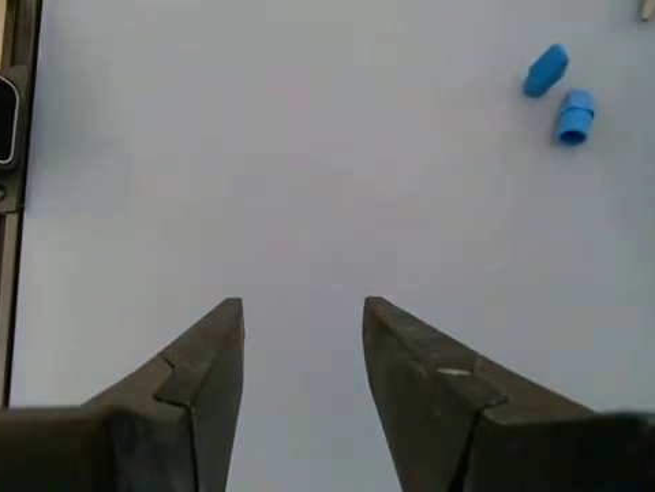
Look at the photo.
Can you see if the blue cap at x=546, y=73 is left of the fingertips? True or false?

false

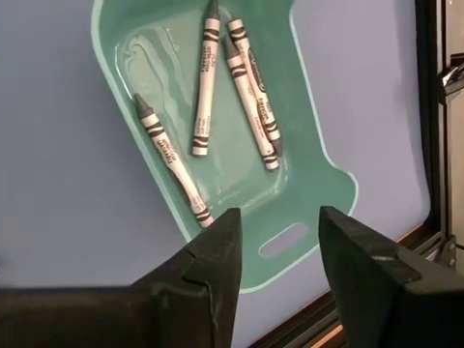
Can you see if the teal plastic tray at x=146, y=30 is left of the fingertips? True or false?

true

